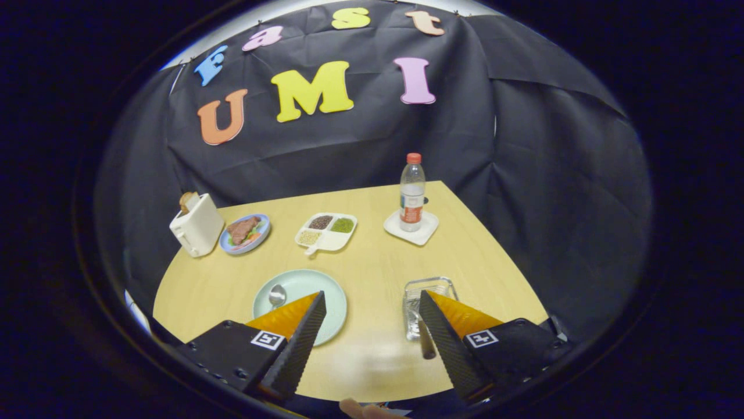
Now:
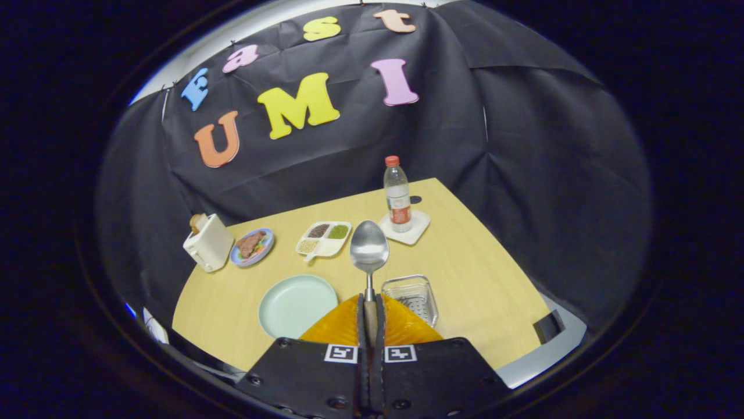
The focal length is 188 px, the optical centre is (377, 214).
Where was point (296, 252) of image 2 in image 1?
[295, 243]
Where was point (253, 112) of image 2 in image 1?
[264, 92]
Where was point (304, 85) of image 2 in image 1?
[322, 71]
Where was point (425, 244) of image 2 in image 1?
[434, 246]
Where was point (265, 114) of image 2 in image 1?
[276, 96]
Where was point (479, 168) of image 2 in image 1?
[481, 176]
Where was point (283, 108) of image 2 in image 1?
[296, 91]
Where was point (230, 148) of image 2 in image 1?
[232, 127]
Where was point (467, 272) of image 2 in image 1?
[474, 276]
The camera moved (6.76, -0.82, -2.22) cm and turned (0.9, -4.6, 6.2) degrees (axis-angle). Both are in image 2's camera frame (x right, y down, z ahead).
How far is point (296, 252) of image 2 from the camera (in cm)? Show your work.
Match in image 1: (295, 243)
Lens distortion: too large to triangulate
Estimated depth ≈ 53.4 cm
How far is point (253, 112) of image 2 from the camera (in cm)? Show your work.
Match in image 1: (264, 92)
Lens distortion: too large to triangulate
Estimated depth ≈ 63.3 cm
